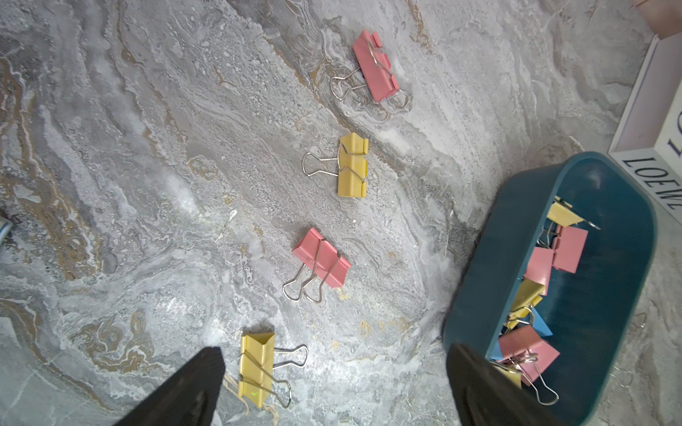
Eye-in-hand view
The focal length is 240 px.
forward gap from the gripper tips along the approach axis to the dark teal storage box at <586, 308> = 13.4 cm
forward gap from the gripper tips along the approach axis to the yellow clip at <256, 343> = 6.9 cm
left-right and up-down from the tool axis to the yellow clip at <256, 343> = 6.4 cm to the left, then 8.6 cm down
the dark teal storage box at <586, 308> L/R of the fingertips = Right
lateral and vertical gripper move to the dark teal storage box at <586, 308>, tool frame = 28.3 cm to the right, then 11.7 cm down
